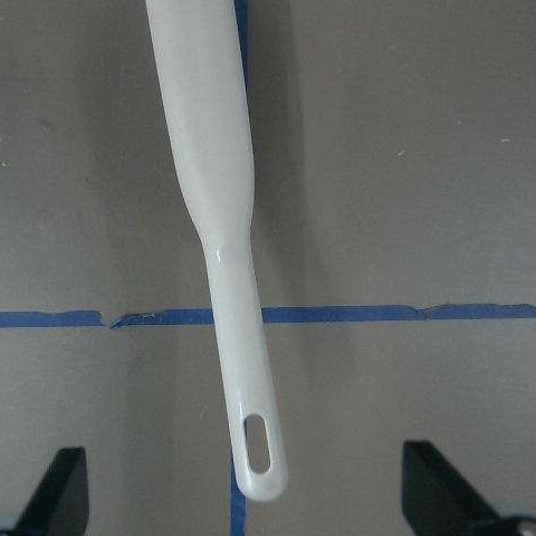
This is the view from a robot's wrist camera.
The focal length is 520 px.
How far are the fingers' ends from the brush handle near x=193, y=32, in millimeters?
Something like 232 mm.
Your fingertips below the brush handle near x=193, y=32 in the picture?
Yes.
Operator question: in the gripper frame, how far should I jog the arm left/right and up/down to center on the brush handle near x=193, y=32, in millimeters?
Move the gripper 18 mm to the left and 176 mm up.
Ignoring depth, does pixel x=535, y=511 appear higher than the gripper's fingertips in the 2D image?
No.
